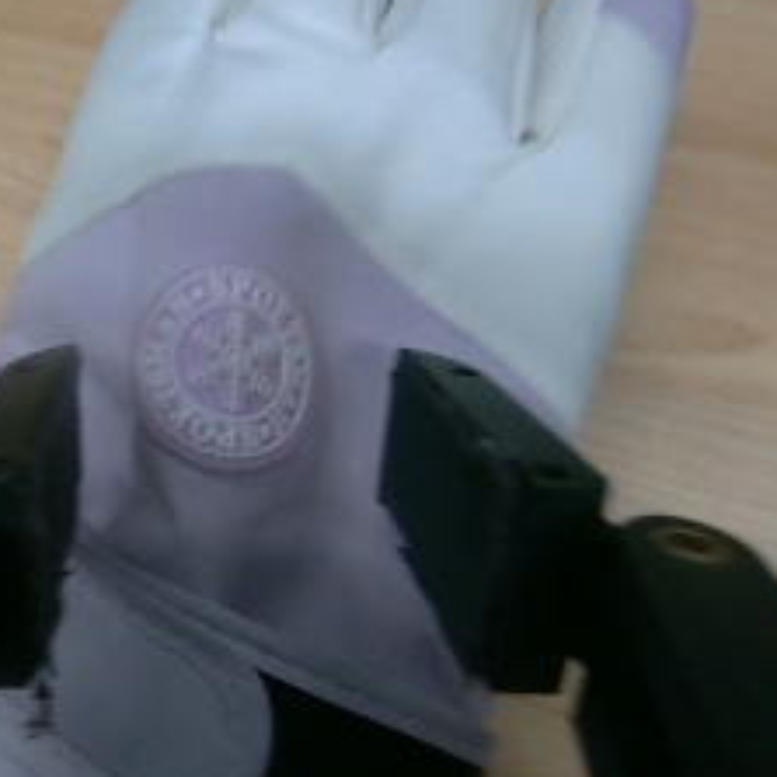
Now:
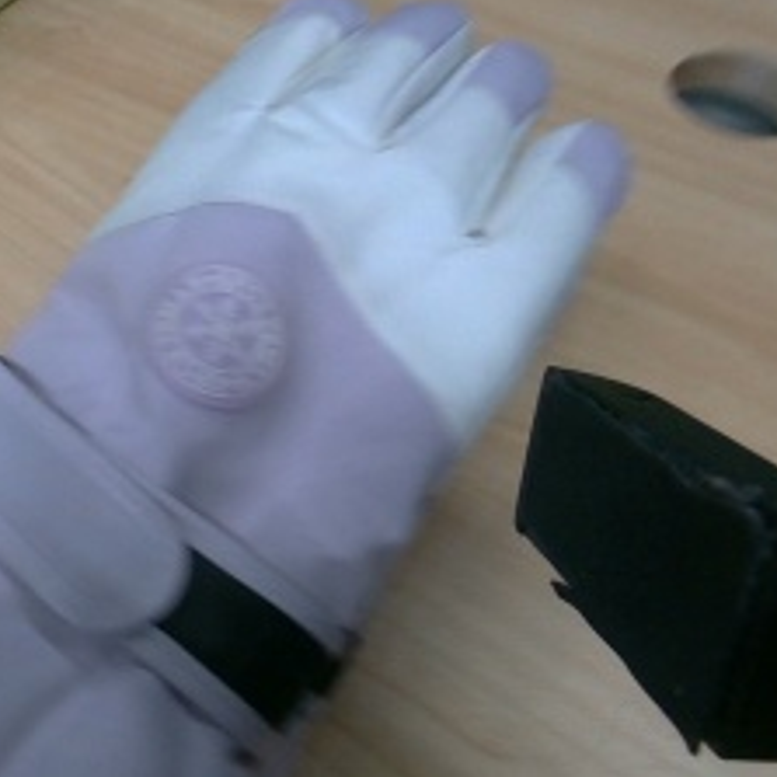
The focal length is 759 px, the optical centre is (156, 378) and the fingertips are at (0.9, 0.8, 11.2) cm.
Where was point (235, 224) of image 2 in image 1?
[212, 200]
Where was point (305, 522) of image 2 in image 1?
[381, 598]
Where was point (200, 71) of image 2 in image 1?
out of view
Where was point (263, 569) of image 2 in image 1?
[347, 679]
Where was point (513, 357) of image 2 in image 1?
[610, 295]
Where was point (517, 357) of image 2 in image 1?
[615, 293]
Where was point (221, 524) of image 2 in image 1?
[290, 631]
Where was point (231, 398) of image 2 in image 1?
[267, 452]
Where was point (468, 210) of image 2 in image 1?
[509, 106]
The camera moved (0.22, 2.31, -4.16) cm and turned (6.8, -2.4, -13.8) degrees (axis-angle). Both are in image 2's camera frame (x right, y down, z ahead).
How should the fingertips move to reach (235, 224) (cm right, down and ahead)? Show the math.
Same point in image 1: (212, 200)
Lens distortion: small
Corrected for the turn = (212, 200) rotated by (-6.8, 2.4, 13.8) degrees = (272, 313)
Shift in y = 313 - 224 = 89 px
Pixels from centre = 313 - 378 = -65 px
Depth = (focal length * move down - pixels from centre * move ahead) / shift = (759 * 2.31 - (-65) * (-4.16)) / 89 = (1753.29 - 270.4) / 89 = 1482.89 / 89 = 16.7 cm
Right of the camera = (x - centre x) * depth / focal length = (235 - 156) * 16.7 / 759 = 1.7 cm
Down from the camera = (y - centre y) * depth / focal length = (224 - 378) * 16.7 / 759 = -3.4 cm
From the fingertips = (right, down, depth) - fingertips = (1.7, -3.4, 16.7) - (0.9, 0.8, 11.2) = (0.8, -4.2, 5.5) cm
Between the fingers? no
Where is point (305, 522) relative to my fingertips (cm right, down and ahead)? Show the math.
Same point in image 1: (381, 598)
Lens distortion: small
Corrected for the turn = (381, 598) rotated by (-6.8, 2.4, 13.8) degrees = (353, 757)
Shift in y = 757 - 522 = 235 px
Pixels from centre = 757 - 378 = 379 px
Depth = (focal length * move down - pixels from centre * move ahead) / shift = (759 * 2.31 - 379 * (-4.16)) / 235 = (1753.29 - (-1576.64)) / 235 = 3329.93 / 235 = 14.2 cm
Right of the camera = (x - centre x) * depth / focal length = (305 - 156) * 14.2 / 759 = 2.8 cm
Down from the camera = (y - centre y) * depth / focal length = (522 - 378) * 14.2 / 759 = 2.7 cm
From the fingertips = (right, down, depth) - fingertips = (2.8, 2.7, 14.2) - (0.9, 0.8, 11.2) = (1.9, 1.9, 3.0) cm
Between the fingers? no
